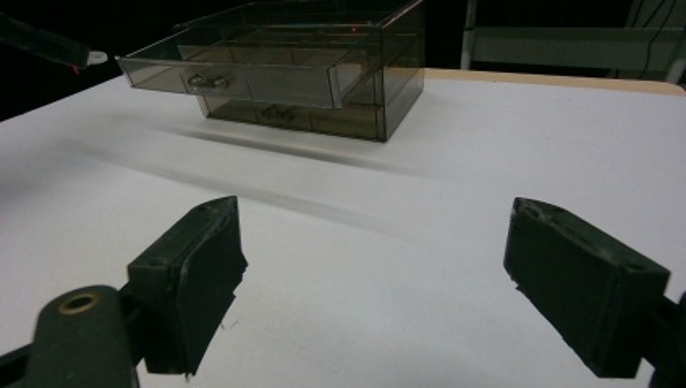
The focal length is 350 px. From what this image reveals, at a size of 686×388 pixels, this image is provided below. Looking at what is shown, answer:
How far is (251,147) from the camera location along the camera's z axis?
0.356 metres

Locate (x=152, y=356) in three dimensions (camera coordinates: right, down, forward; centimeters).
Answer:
(-3.5, 3.1, 6.5)

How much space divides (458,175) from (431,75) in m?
0.253

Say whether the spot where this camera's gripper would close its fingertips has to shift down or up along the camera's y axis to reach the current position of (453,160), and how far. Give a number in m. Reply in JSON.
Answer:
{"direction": "up", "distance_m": 0.034}

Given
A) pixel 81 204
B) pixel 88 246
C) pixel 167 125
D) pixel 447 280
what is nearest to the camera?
pixel 447 280

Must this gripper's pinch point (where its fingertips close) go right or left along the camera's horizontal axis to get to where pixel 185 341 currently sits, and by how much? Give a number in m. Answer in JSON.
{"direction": "left", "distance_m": 0.038}

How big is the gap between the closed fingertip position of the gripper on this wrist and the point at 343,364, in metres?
0.097

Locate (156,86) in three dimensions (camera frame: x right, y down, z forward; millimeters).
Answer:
(-170, -98, 320)

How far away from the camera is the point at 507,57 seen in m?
1.521

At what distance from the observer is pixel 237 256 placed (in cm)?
8.8

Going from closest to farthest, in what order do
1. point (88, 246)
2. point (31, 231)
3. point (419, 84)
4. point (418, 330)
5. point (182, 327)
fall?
point (182, 327) < point (418, 330) < point (88, 246) < point (31, 231) < point (419, 84)

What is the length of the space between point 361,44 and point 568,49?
4.885 ft

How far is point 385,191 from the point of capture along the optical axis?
0.275m

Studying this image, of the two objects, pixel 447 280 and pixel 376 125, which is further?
pixel 376 125

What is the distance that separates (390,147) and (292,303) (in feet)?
0.587

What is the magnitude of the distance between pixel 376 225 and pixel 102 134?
0.371 meters

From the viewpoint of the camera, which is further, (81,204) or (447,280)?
(81,204)

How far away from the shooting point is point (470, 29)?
1.499 m

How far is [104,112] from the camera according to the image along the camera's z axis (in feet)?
1.573

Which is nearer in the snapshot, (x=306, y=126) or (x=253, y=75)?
(x=253, y=75)

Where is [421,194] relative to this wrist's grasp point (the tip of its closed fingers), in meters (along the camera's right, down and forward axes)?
(0.051, -0.006, 0.154)

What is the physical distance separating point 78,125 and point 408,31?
16.90 inches

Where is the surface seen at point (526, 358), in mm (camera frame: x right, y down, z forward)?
(87, 77, 164)

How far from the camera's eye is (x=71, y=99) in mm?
540

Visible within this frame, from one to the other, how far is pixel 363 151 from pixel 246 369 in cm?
20.9

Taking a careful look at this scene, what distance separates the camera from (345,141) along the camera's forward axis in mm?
345

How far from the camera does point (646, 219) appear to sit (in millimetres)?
224
